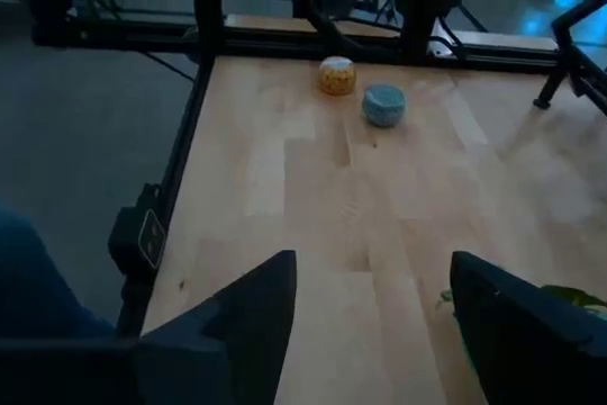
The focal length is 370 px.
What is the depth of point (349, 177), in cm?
46.7
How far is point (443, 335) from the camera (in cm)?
32.4
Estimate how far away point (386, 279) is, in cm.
36.1
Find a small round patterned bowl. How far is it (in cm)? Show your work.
Position in the image: (384, 99)
Opposite edges: (362, 105), (405, 105)
Span in pixels = 405 - 362 = 43 px
Actual span: about 6.2 cm
Depth = focal length * actual span / span in pixels = 370 * 6.2 / 43 = 53.3 cm
